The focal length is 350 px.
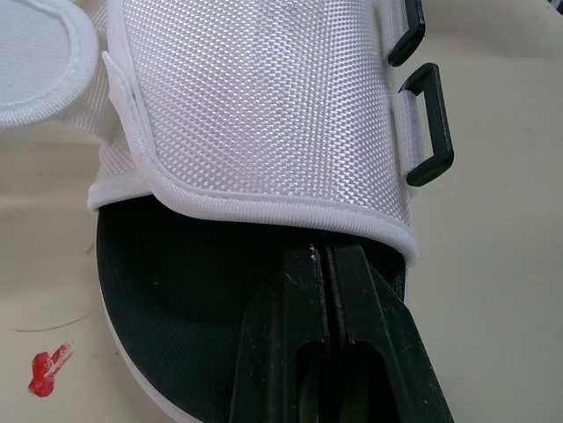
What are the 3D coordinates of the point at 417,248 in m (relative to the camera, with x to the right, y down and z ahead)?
(0.035, 0.010, 0.090)

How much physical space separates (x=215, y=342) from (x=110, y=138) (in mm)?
66

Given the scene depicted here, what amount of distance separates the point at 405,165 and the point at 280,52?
4.3 centimetres

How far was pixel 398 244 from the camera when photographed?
8.3 centimetres

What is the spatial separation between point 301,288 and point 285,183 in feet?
0.076

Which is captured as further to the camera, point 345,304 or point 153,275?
point 153,275

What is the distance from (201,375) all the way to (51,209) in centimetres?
9.0

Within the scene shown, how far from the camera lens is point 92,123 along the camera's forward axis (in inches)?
4.05

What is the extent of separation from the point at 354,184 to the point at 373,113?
0.025 m

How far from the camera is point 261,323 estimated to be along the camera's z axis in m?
0.061

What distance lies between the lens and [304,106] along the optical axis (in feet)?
0.277

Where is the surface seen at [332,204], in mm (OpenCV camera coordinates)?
(11, -1, 75)

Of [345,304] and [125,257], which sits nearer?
[345,304]

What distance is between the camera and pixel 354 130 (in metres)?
0.087

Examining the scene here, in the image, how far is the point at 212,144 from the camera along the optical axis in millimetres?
79

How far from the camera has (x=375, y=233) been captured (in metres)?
0.078

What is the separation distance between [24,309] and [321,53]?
11.7 centimetres

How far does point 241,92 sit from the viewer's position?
8.3 cm

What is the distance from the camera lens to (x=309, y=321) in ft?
0.197

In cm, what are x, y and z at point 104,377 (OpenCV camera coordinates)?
(-4.9, 4.6, 9.5)

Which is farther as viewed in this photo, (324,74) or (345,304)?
(324,74)
